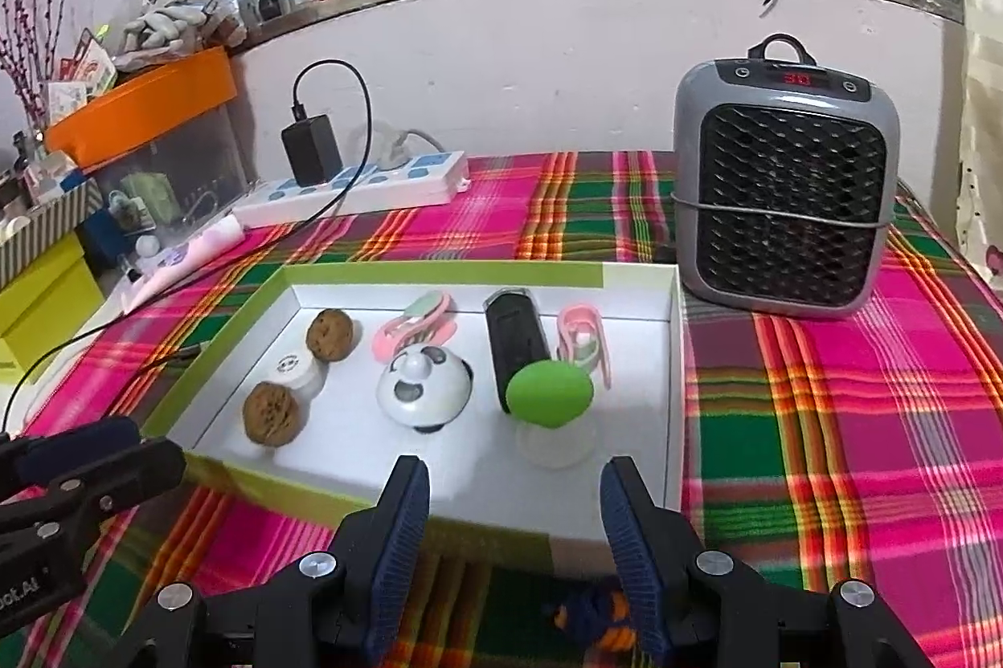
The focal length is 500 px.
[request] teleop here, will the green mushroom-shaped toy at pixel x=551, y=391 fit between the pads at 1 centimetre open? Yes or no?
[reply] No.
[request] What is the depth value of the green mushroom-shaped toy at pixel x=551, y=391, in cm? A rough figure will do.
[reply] 19 centimetres.
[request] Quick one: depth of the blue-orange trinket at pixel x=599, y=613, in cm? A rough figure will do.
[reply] 13 centimetres.
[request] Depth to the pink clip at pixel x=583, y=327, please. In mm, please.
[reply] 235 millimetres.
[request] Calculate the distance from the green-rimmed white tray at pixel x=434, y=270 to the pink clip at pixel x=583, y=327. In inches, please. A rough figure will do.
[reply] 3 inches.
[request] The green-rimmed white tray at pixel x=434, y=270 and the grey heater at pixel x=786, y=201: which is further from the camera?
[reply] The green-rimmed white tray.
